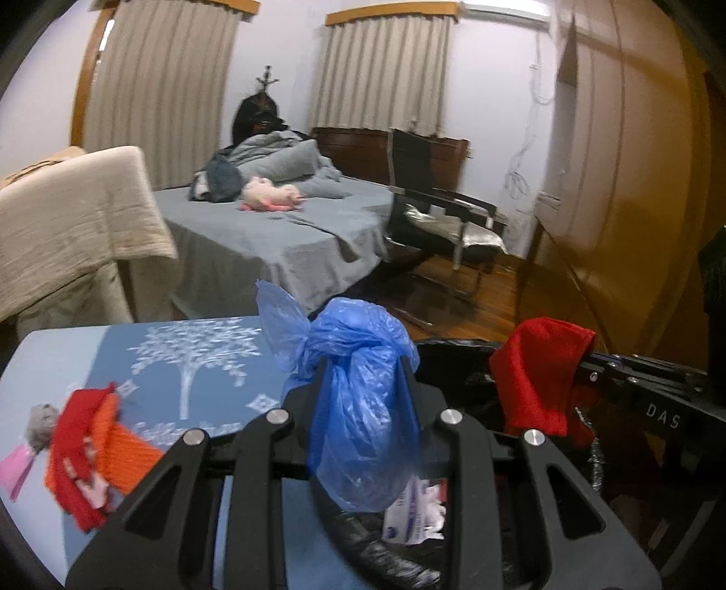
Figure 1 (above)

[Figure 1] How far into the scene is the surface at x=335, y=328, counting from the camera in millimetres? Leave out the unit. 124
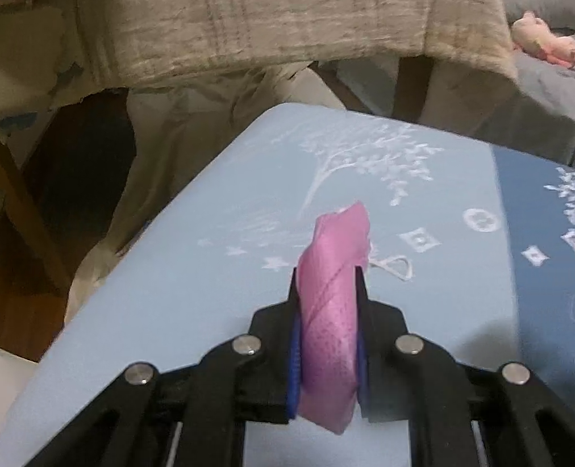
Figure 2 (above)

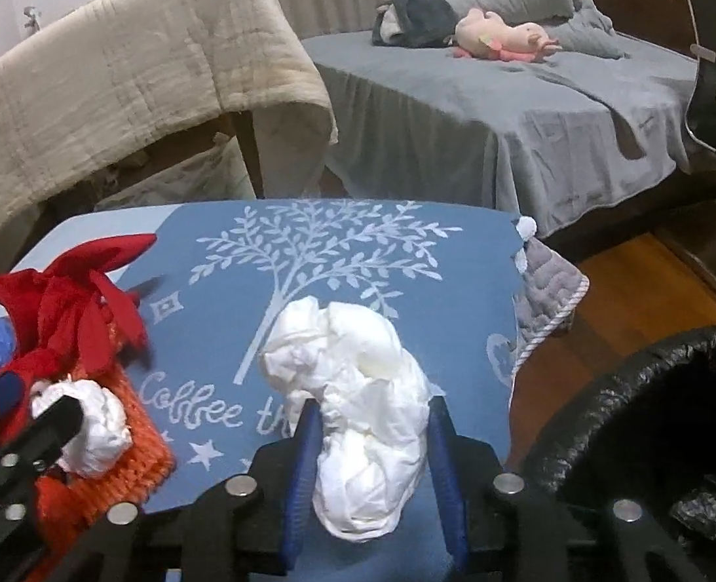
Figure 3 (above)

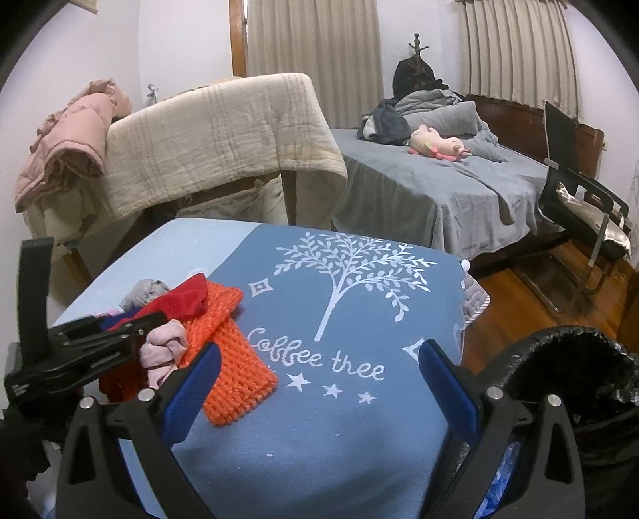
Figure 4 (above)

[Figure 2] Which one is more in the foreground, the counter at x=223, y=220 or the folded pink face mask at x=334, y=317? folded pink face mask
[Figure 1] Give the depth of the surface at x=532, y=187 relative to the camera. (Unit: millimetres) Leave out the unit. 2000
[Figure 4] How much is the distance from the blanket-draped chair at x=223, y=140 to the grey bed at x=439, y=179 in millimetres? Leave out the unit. 675
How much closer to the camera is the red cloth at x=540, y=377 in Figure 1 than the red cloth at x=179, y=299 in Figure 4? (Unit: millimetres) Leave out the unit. 73
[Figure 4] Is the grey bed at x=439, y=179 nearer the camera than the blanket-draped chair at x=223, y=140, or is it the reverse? blanket-draped chair
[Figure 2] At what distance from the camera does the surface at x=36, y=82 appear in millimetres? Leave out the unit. 333
